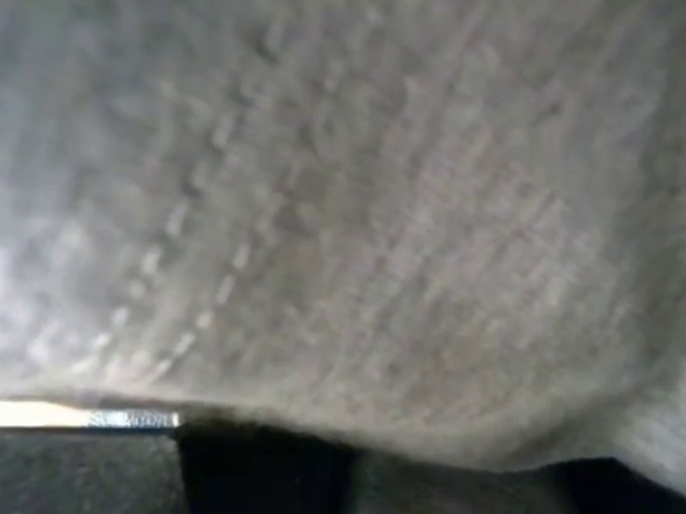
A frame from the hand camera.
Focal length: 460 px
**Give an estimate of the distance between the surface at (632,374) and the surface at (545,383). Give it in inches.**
They're about 0.4 inches apart.

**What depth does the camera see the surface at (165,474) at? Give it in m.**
I'd say 0.037 metres.

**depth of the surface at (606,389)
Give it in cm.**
It's roughly 5.6 centimetres from the lens.

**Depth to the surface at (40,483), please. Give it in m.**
About 0.039 metres from the camera.

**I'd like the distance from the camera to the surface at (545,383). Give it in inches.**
About 2.2 inches.

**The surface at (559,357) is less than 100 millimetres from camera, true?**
yep

